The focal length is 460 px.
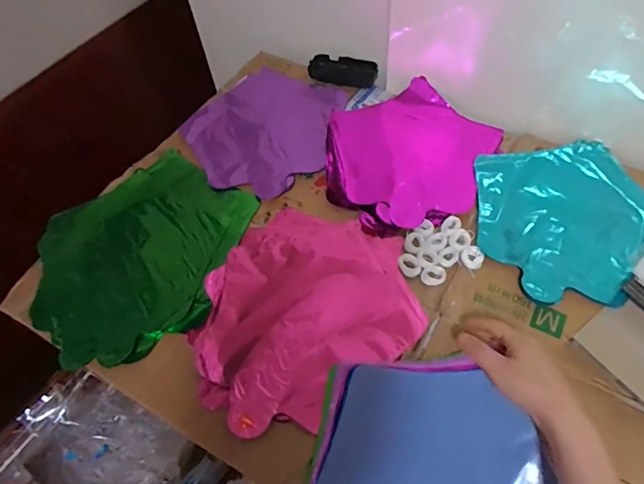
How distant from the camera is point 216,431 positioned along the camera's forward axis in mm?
473

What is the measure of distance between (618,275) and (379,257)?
0.903 feet

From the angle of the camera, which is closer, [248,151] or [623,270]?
[623,270]

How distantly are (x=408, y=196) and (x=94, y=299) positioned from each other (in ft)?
1.359

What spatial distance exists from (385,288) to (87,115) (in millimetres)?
766

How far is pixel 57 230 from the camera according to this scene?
62.8cm

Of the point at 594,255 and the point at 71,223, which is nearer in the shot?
the point at 594,255

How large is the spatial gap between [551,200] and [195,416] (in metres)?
0.503

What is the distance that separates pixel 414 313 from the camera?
1.705 feet

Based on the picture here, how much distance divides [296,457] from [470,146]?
45.9 cm

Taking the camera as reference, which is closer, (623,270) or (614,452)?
(614,452)

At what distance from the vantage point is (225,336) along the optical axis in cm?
51.7

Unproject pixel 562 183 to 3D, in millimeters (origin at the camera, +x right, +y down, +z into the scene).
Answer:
(322, -79, 618)

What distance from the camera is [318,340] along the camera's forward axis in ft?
1.669

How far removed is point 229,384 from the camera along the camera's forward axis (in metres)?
0.490

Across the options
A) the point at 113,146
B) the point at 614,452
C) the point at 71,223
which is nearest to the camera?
the point at 614,452

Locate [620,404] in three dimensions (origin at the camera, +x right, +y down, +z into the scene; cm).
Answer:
(29.7, 16.1, 46.1)

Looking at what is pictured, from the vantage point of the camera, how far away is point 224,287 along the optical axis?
1.820 ft

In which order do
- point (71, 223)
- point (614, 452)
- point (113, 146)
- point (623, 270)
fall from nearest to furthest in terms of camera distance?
1. point (614, 452)
2. point (623, 270)
3. point (71, 223)
4. point (113, 146)

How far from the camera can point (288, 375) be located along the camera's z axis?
0.491 m

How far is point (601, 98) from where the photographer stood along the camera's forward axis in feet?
2.058

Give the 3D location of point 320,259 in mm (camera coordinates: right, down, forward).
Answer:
(-2, 21, 563)

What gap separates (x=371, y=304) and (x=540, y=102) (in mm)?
389
